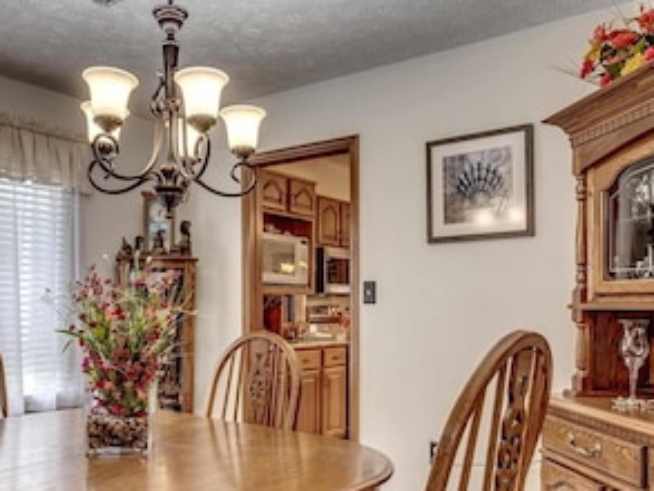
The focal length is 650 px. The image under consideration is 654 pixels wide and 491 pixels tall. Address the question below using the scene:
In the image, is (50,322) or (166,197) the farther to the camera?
(50,322)

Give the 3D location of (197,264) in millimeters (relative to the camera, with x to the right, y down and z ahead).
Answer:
(-882, 138, 4319)

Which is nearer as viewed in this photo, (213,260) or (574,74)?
(574,74)

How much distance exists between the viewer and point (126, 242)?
4.25 meters

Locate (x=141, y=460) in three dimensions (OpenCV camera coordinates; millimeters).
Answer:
(-511, 593, 1710)

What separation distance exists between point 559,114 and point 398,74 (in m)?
1.18

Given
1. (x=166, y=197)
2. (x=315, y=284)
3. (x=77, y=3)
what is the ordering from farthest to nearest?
1. (x=315, y=284)
2. (x=77, y=3)
3. (x=166, y=197)

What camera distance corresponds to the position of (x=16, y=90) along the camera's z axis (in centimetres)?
372

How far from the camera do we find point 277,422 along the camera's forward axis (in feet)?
7.72

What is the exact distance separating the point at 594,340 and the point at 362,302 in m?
1.38

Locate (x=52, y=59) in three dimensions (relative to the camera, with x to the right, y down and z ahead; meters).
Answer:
(-1.45, -0.97, 3.39)

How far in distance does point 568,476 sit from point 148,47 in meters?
2.67

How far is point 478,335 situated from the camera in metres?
3.24

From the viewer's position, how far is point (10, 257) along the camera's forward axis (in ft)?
11.6

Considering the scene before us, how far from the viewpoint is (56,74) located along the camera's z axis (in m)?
3.63

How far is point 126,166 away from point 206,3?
181 cm

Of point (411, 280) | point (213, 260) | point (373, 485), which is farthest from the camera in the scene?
point (213, 260)

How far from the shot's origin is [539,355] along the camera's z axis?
1.22 meters

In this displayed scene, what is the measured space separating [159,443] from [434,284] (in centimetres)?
185

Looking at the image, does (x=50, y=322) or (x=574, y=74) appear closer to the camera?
(x=574, y=74)

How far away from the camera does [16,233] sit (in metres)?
3.58

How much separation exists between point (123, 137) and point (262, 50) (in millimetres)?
1394

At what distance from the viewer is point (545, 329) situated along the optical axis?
3037mm
